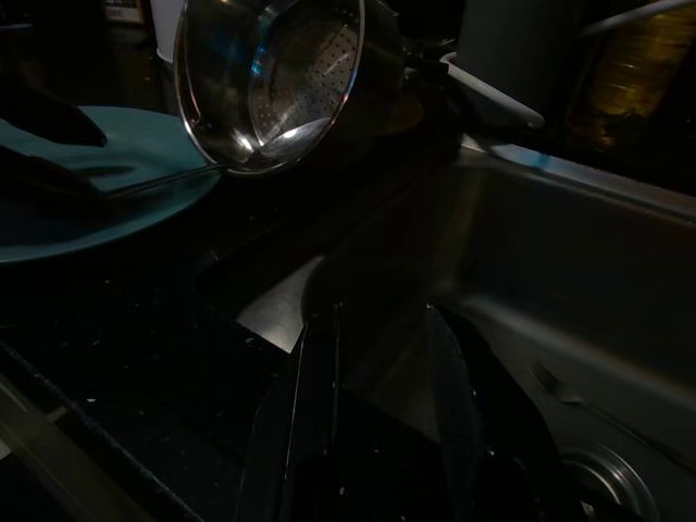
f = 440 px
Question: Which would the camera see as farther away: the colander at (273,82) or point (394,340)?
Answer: point (394,340)

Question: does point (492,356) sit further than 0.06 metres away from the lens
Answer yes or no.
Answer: yes

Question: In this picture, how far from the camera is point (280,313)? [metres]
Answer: 0.259 metres

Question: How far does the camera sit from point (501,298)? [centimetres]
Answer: 52.9 centimetres

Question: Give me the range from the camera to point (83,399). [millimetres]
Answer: 165 millimetres

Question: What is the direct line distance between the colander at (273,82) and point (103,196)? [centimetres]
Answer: 16.3 centimetres

